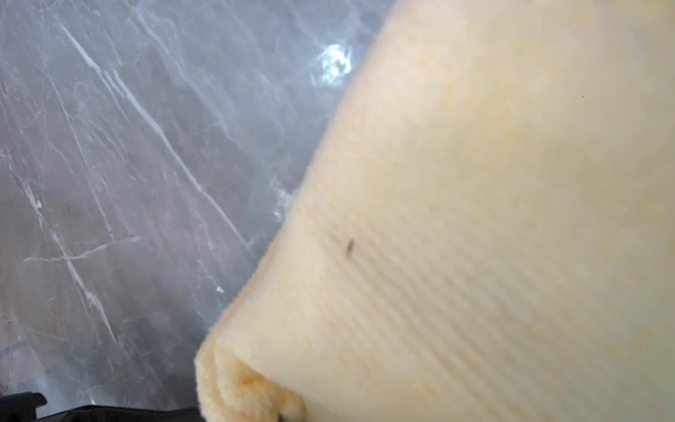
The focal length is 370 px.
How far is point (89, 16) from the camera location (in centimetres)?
13.4

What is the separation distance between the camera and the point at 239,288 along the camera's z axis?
121mm

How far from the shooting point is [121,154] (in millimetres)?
139

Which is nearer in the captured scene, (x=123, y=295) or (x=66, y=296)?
(x=123, y=295)

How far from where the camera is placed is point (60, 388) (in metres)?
0.210

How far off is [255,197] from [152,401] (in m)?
0.118

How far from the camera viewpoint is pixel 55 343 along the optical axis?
0.201m

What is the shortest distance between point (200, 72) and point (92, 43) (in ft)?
0.202

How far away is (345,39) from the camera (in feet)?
0.307

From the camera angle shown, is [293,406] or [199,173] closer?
[293,406]

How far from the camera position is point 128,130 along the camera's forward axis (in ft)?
0.442

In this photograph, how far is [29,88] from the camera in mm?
165

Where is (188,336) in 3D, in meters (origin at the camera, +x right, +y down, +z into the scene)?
(-0.060, 0.047, 0.138)

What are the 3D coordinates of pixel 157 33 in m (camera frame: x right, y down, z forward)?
(-0.061, -0.056, 0.120)

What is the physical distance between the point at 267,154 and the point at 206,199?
0.099 ft

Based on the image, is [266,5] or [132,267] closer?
[266,5]

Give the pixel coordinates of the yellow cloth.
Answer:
(549, 261)

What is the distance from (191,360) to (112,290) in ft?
0.187
